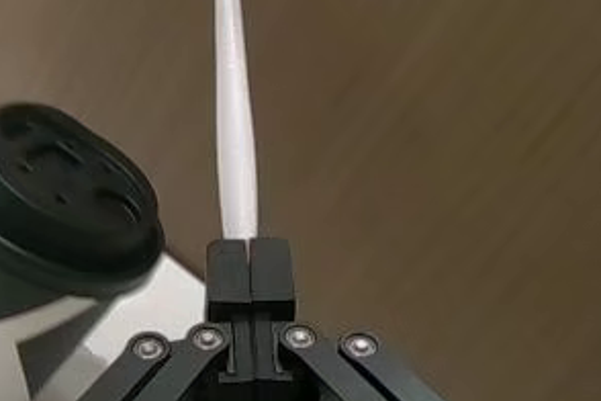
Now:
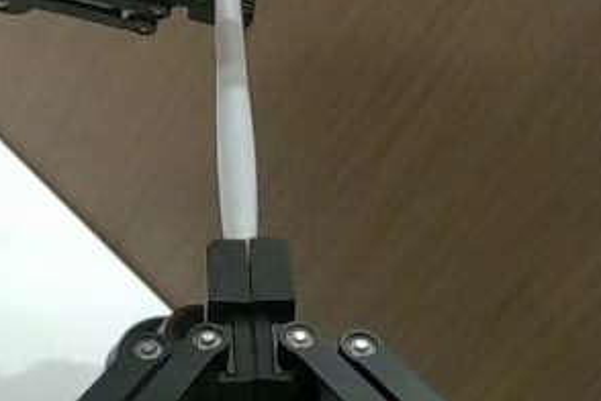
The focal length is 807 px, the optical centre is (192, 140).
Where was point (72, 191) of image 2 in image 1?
out of view
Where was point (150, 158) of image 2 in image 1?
out of view
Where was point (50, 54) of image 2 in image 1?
out of view
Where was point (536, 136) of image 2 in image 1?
out of view
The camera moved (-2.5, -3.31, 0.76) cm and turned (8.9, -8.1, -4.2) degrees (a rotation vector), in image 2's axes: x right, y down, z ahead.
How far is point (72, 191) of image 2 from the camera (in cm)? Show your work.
Match in image 1: out of view, so can't triangulate
Depth by eye ≈ 54.2 cm
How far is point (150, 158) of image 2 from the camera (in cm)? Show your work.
Match in image 1: out of view, so can't triangulate
Depth by eye ≈ 51.1 cm
